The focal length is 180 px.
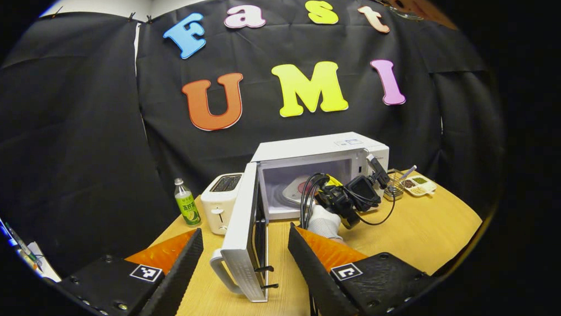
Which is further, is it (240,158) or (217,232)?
(240,158)

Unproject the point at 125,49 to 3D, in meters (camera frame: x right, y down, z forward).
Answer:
(-0.758, -0.648, 0.463)

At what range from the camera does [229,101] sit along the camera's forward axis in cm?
74.1

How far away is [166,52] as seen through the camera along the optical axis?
0.62m

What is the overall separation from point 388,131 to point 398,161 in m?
0.22

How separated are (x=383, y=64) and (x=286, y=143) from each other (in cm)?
78.1

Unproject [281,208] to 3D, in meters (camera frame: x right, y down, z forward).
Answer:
(0.007, 0.182, 0.547)

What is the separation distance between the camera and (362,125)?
80.2 centimetres

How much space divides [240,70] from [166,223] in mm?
956

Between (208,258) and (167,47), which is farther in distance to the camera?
(167,47)

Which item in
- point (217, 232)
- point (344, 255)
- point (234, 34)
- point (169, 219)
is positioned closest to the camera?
point (344, 255)

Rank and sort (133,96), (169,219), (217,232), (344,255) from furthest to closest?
(169,219) → (133,96) → (217,232) → (344,255)

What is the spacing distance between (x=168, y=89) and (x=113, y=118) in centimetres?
31.8

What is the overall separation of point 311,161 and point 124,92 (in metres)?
0.87

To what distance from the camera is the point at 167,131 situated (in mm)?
699

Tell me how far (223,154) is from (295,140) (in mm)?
337

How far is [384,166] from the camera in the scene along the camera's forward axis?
1.455 ft

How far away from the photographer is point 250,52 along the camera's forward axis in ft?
2.30

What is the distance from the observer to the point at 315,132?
81.6 centimetres

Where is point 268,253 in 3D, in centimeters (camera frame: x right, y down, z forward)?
(-2.1, 27.0, 38.5)

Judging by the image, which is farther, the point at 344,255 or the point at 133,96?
the point at 133,96

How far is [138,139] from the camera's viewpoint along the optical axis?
61.8 cm

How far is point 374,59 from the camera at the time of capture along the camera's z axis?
73.6 centimetres
